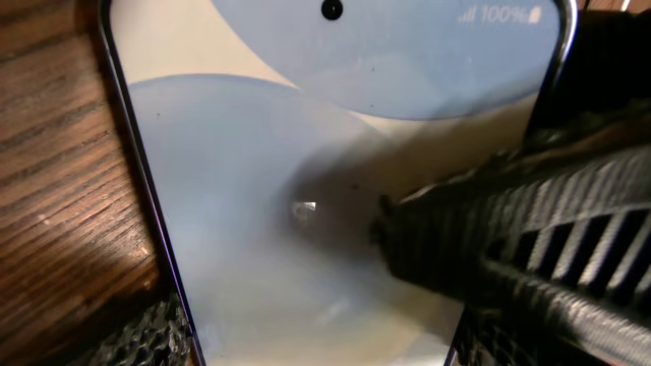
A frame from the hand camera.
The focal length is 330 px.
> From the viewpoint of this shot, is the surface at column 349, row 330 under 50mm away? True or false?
False
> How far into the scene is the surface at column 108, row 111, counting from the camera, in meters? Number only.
0.066
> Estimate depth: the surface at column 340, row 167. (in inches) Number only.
2.7
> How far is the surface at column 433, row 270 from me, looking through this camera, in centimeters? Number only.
6.1
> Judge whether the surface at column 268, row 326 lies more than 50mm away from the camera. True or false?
True
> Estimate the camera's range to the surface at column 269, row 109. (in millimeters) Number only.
64
